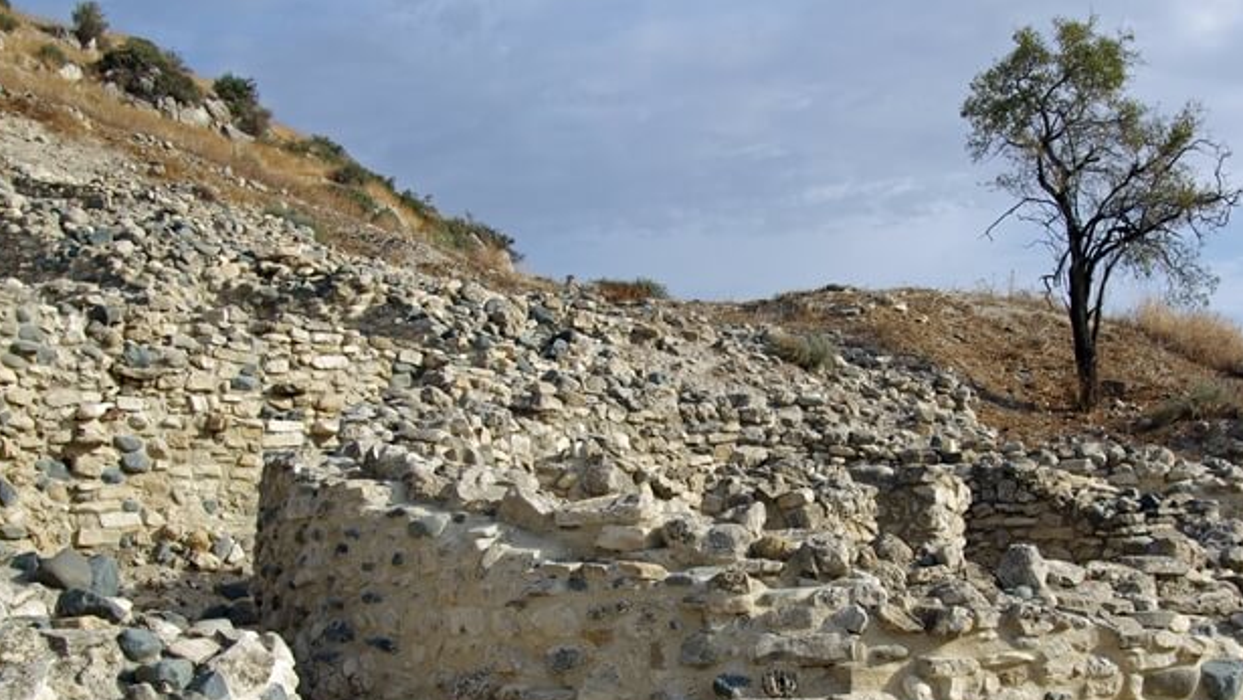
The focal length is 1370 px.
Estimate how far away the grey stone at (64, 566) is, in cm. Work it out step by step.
Opposite edges: (36, 569), (91, 569)
Physical size ~ 22.4 cm
Apparent size = 91 - 36 = 55 px
Depth = focal length * physical size / apparent size = 1370 * 22.4 / 55 = 558.0 cm
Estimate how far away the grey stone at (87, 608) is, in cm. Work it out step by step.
Opposite edges: (56, 602), (129, 610)
Physical size ~ 27.0 cm
Apparent size = sqrt((129 - 56)**2 + (610 - 602)**2) = 73 px
Depth = focal length * physical size / apparent size = 1370 * 27.0 / 73 = 506.7 cm
